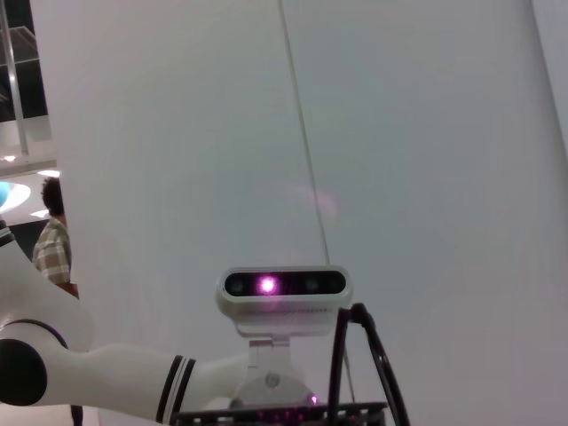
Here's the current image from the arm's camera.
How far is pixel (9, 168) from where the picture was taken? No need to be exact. 231 centimetres
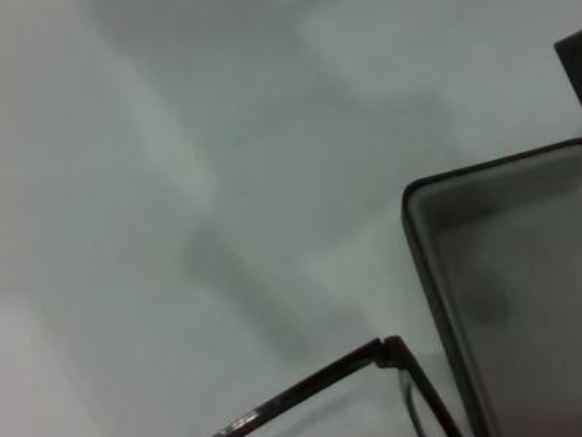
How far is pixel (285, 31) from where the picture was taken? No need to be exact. 31 centimetres
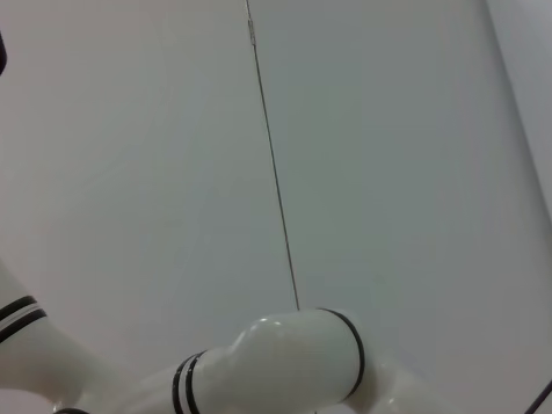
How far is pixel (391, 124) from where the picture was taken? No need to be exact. 99 centimetres
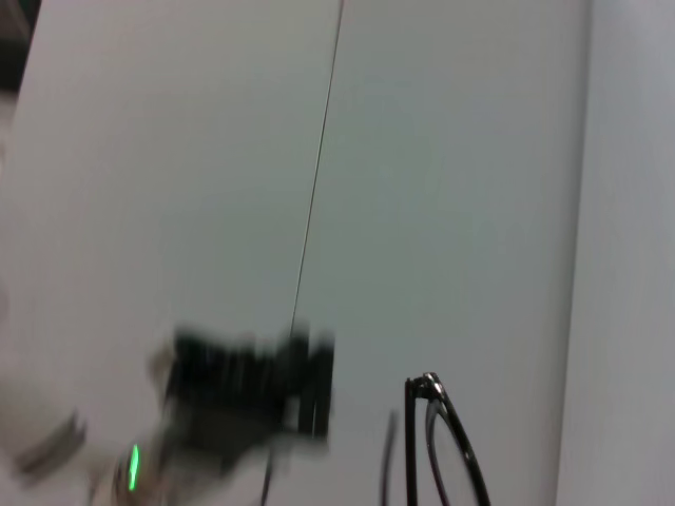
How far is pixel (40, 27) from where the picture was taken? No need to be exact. 76 centimetres
